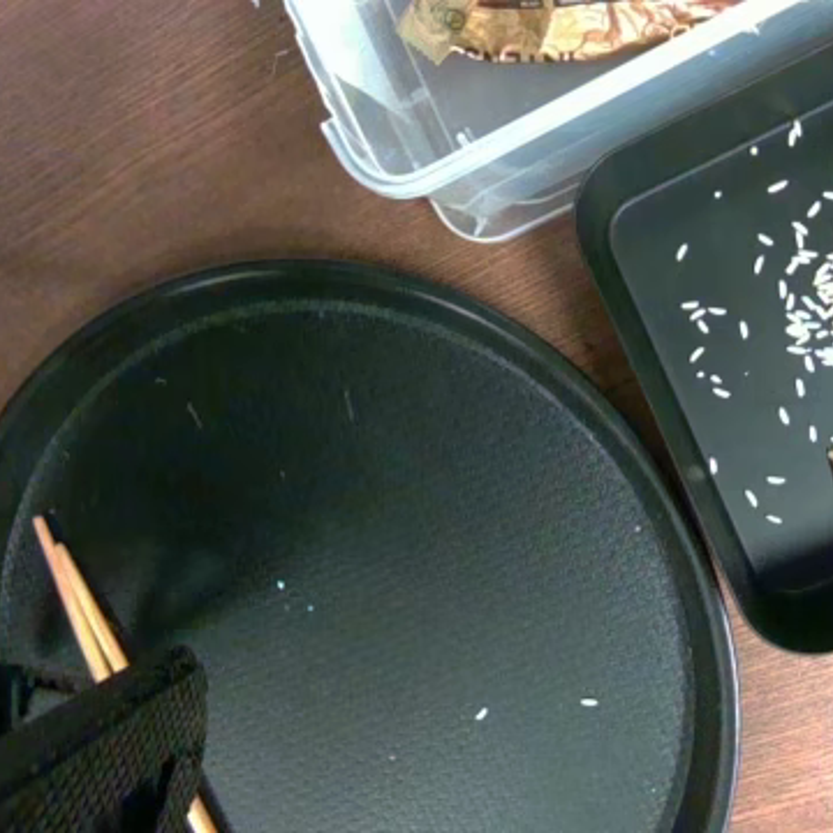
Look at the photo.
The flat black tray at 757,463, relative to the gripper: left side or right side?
Right.
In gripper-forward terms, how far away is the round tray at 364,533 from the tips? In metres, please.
0.200 m.
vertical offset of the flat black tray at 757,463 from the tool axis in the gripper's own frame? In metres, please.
Down by 0.066 m.
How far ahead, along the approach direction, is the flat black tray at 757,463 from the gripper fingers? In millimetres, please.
184 mm.
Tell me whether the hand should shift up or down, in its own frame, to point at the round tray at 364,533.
Down.
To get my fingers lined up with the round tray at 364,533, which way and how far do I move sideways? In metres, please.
Left by 0.067 m.
